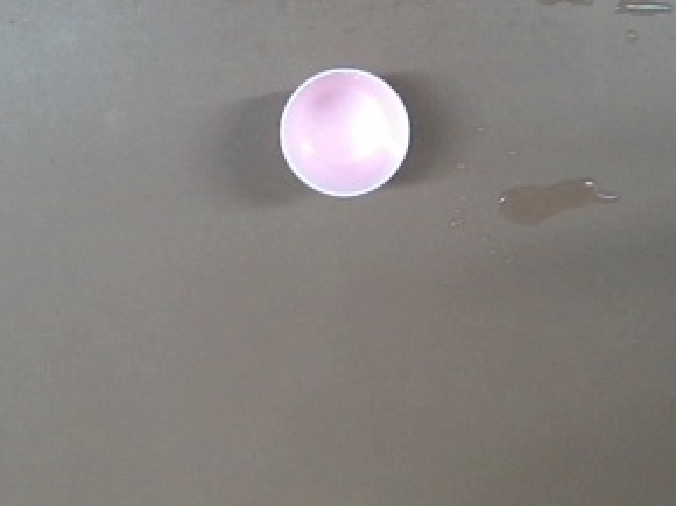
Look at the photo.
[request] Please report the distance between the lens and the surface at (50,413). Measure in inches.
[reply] The depth is 26.1 inches.
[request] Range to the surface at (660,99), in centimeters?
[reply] It's roughly 62.3 centimeters from the lens.
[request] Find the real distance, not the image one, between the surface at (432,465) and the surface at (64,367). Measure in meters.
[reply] Estimated: 0.279 meters.
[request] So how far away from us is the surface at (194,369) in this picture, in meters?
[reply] 0.657 meters or so.
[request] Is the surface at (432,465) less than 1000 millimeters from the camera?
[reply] yes
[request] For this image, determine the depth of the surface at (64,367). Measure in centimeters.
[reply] Looks like 65.5 centimeters.
